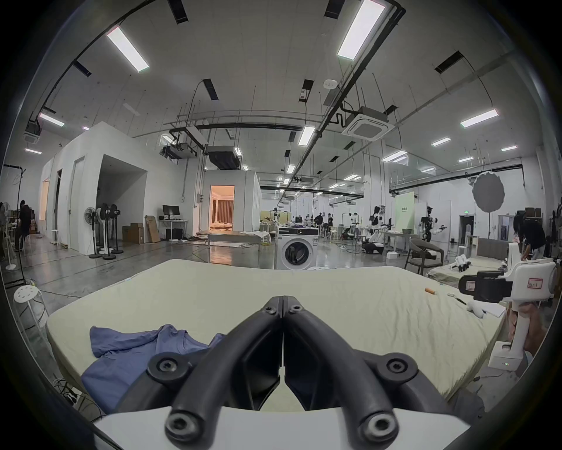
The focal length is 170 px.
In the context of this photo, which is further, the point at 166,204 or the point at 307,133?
the point at 166,204

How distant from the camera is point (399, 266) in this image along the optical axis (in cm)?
327.0

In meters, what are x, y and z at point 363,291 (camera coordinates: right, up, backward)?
(0.462, -0.373, -0.821)

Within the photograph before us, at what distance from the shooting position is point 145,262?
250.9 centimetres

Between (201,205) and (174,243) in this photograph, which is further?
(201,205)

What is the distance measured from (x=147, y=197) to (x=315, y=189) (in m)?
7.973

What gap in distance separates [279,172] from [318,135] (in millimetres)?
4794

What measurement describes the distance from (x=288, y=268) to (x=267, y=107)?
6.114 metres

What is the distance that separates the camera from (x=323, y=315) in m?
0.594

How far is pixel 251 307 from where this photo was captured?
640mm

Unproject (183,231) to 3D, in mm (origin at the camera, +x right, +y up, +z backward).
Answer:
(-4011, -250, -6072)

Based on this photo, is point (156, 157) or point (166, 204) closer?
point (156, 157)

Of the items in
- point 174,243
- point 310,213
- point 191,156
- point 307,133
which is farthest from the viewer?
point 310,213

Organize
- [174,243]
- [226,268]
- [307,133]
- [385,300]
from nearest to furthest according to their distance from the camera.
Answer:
[385,300]
[226,268]
[307,133]
[174,243]

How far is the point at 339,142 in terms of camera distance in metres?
7.797

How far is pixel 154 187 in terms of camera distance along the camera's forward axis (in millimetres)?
4516

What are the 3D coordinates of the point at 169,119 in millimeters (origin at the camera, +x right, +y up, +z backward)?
(-5072, 4774, -5333)

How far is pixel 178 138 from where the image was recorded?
4.731 metres

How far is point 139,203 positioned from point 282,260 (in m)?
5.056

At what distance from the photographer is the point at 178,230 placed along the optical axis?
5415 mm

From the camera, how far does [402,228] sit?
481.2 centimetres

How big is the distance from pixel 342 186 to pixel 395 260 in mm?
6166

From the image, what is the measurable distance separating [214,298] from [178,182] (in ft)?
23.019
